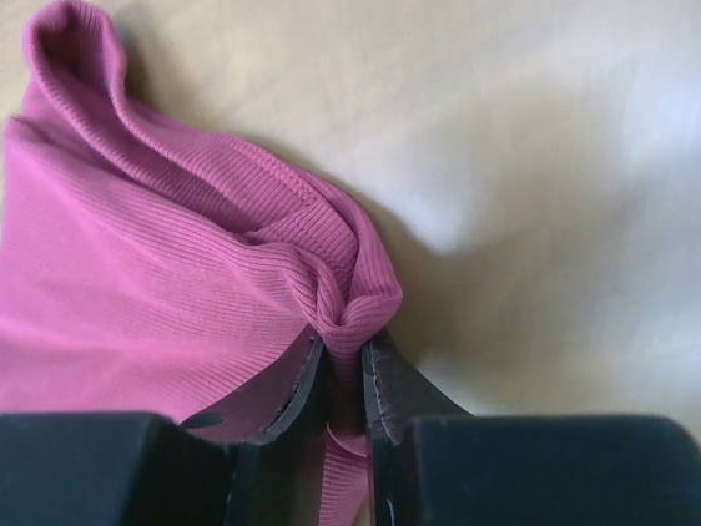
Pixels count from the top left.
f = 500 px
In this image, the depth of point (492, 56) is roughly 13.5 cm.
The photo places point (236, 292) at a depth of 15.6 cm.
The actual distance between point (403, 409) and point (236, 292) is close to 9.1 cm.
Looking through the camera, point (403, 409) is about 7.9 cm away.
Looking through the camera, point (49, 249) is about 17.9 cm away.
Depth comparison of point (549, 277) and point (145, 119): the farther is point (145, 119).
